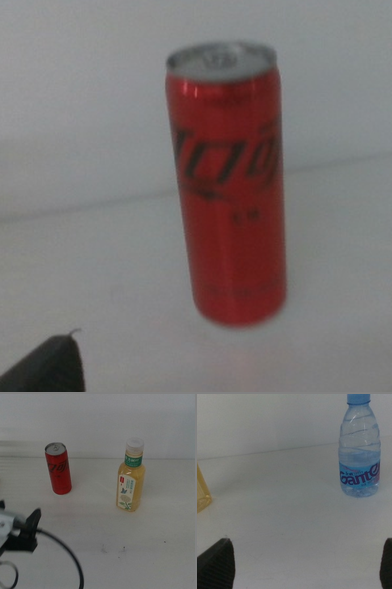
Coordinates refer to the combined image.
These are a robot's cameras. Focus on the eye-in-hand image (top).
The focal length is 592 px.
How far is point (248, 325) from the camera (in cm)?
33.6
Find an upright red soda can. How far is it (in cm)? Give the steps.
Location: (227, 183)
Edge pixels: (177, 186), (282, 182)
Size in pixels = √((282 - 177)² + (186 - 182)²) = 105 px
Real size ≈ 5.2 cm
Distance = focal length · real size / size in pixels = 592 · 5.2 / 105 = 29.3 cm
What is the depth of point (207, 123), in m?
0.264
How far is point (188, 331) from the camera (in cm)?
33.8
